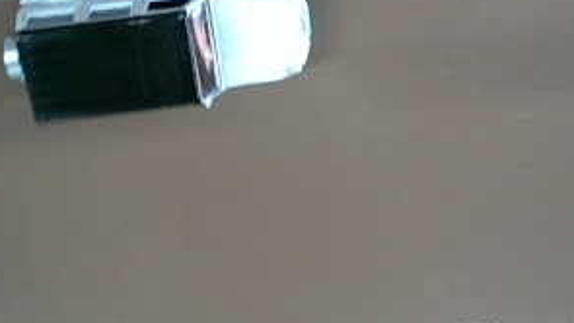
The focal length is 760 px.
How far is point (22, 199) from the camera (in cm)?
38.1
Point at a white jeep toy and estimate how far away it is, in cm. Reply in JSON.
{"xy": [156, 45], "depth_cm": 31.2}
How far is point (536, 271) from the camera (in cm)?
42.3
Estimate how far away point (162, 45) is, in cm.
31.2
